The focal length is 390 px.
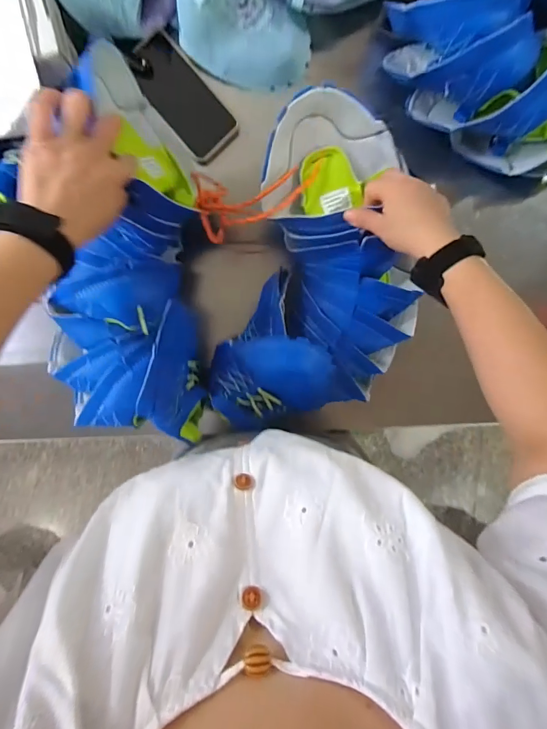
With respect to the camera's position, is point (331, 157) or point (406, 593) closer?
point (406, 593)

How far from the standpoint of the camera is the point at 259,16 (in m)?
0.487

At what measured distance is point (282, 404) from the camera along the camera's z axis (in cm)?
48.7

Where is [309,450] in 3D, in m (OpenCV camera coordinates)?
(0.027, 0.066, 0.298)

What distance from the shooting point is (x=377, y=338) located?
0.491 meters

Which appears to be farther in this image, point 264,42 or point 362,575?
point 264,42

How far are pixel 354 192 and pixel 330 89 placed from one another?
4.08 inches

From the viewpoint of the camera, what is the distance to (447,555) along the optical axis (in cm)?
21.6

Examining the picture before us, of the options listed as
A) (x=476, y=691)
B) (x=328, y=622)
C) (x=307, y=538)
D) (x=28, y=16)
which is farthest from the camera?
(x=28, y=16)

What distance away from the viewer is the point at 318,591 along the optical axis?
223 mm

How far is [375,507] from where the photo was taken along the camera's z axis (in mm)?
251

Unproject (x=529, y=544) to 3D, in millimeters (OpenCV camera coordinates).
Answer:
(165, 116, 251)

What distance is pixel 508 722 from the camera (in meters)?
0.163

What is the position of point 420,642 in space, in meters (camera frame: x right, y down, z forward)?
(0.073, 0.139, 0.194)

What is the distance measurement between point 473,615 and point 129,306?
0.416m

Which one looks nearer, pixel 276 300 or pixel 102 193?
pixel 102 193

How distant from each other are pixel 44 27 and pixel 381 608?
2.108 ft

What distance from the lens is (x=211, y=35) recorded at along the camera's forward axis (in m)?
0.492

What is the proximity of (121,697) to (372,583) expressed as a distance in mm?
135

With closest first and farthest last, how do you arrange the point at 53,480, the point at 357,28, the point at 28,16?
1. the point at 28,16
2. the point at 357,28
3. the point at 53,480

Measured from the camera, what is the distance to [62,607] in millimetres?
205

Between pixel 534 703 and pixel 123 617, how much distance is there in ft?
0.630

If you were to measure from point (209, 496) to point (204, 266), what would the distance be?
439 mm
